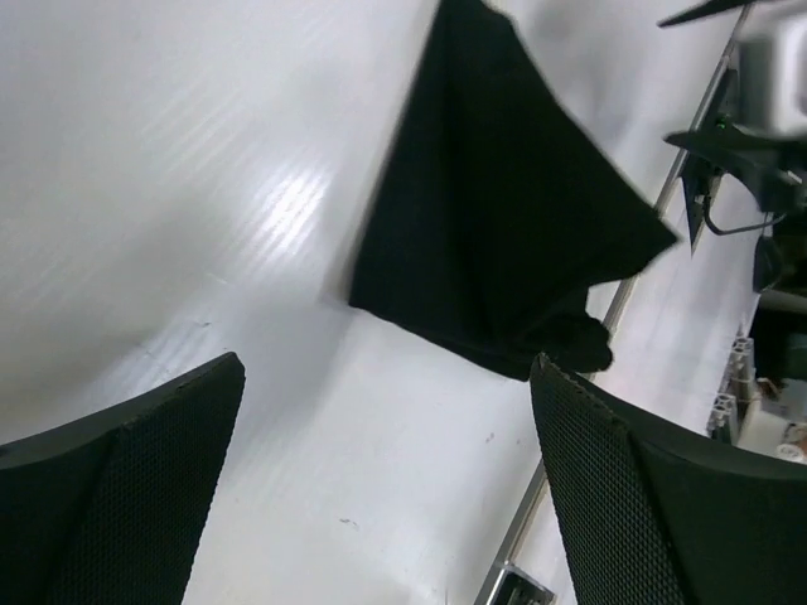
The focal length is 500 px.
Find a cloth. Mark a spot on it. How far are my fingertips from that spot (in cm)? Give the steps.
Where the fingertips would meet: at (383, 362), depth ≈ 14.9 cm
Cloth: at (502, 214), depth ≈ 24.4 cm
Ahead = object depth - fingertip depth = 24.4 - 14.9 = 9.5 cm
Right of the fingertips ≈ 5.5 cm
Down from the fingertips ≈ -6.2 cm
Distance = √(ahead² + right² + down²) = √(9.5² + 5.5² + (-6.2)²) = 12.6 cm
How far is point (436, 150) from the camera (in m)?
0.232
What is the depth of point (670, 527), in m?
0.070
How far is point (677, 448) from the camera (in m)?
0.079
